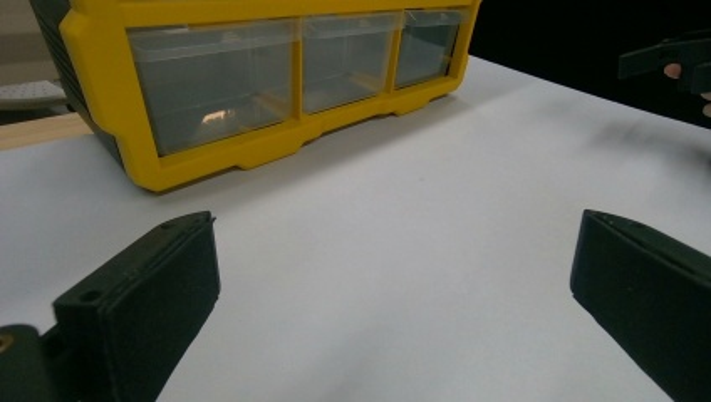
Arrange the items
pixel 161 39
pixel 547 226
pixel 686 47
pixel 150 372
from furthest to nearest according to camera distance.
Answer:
pixel 686 47 > pixel 547 226 > pixel 161 39 > pixel 150 372

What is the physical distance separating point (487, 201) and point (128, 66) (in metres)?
0.256

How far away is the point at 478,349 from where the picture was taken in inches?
7.18

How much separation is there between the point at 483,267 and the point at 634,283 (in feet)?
0.527

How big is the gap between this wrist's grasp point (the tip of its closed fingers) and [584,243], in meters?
0.053

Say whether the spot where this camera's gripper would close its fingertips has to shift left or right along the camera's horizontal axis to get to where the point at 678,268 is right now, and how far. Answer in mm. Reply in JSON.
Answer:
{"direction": "right", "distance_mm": 48}

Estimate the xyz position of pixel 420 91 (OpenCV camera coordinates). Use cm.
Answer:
(7.1, -12.3, 40.7)

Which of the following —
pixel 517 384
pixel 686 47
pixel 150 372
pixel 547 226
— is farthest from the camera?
pixel 686 47

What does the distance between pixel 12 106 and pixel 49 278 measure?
1484mm

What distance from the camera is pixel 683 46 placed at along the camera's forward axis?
0.363 metres

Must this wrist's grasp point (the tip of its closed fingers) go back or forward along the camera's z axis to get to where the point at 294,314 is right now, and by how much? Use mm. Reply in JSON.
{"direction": "forward", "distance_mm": 74}

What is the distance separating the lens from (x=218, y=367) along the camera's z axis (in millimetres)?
161

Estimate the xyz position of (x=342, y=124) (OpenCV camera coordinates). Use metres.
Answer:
(-0.013, -0.073, 0.348)

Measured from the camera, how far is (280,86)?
0.944 feet

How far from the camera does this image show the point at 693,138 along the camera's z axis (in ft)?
1.446

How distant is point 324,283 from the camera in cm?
20.5

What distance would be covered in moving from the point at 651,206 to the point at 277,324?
0.325 meters

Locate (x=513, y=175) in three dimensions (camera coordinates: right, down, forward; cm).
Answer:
(14.2, -2.4, 32.7)

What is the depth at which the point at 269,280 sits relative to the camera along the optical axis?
0.202 m

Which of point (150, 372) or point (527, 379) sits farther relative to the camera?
point (527, 379)

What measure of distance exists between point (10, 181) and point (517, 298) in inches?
13.33

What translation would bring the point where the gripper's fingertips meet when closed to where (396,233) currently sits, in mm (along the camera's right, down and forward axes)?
(17, 14, 132)

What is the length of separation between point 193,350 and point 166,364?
0.359 ft

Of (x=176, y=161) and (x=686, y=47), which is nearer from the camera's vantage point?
(x=176, y=161)

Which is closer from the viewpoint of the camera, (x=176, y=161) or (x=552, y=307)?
(x=552, y=307)

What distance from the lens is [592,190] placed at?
1.053 ft

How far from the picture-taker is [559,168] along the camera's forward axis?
34.7 cm
